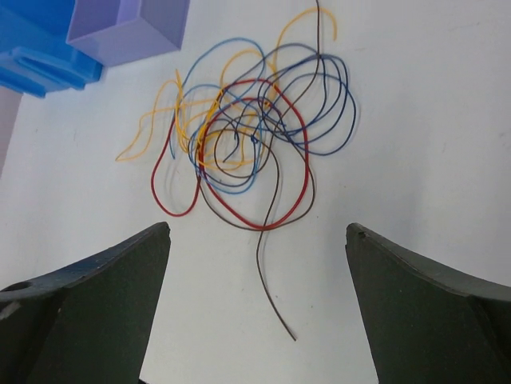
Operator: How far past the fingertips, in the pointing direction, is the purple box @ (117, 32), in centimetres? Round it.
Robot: 35cm
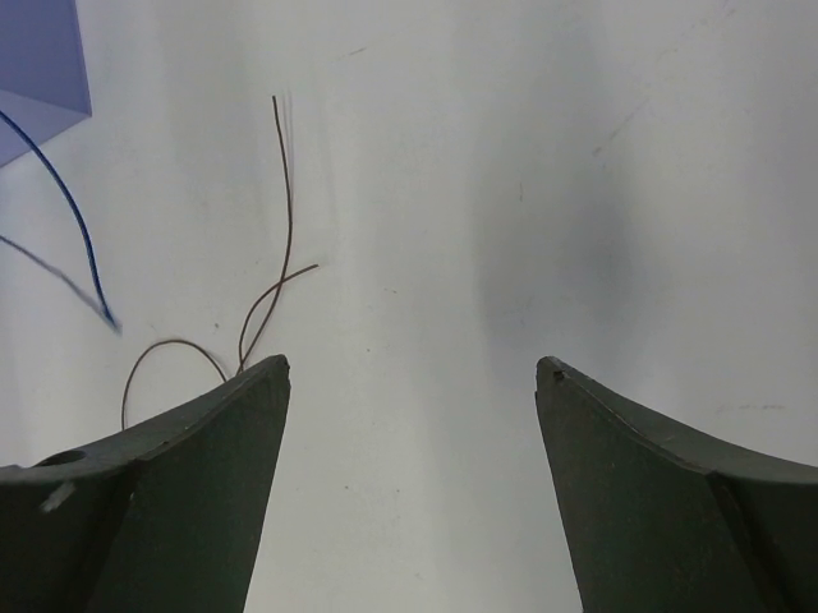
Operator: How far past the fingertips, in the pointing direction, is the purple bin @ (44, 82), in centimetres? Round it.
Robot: 29cm
